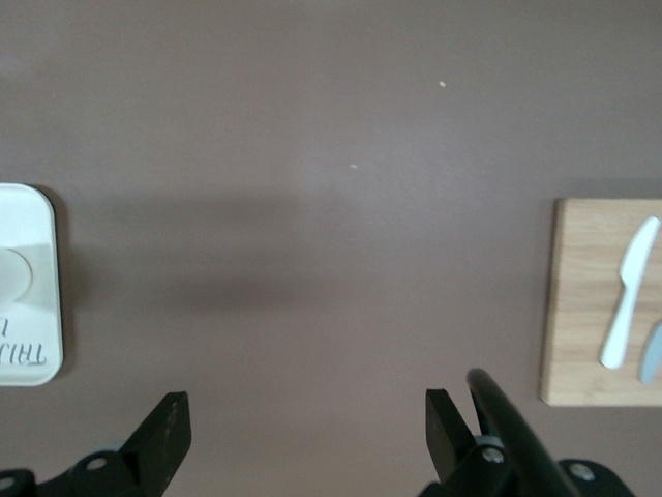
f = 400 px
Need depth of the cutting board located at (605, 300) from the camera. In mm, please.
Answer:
443 mm.
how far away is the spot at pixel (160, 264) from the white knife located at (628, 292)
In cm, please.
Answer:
51.6 cm.
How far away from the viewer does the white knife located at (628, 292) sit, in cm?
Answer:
43.9 cm.
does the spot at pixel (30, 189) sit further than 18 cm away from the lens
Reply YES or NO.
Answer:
YES.
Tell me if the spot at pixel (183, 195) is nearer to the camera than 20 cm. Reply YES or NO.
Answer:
NO.
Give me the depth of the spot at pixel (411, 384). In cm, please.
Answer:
46.3 cm.
